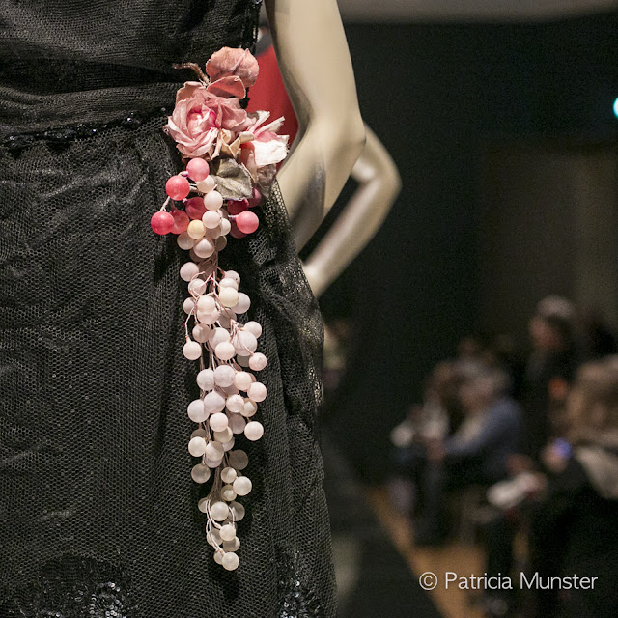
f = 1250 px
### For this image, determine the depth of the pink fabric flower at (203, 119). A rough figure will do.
Approximately 45 in.

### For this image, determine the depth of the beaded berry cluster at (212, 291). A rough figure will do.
Approximately 45 in.

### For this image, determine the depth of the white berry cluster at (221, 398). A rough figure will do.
Approximately 44 in.

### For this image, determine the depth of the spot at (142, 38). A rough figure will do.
Approximately 46 in.

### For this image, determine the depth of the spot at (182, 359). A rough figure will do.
Approximately 45 in.

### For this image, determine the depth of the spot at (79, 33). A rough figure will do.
Approximately 46 in.

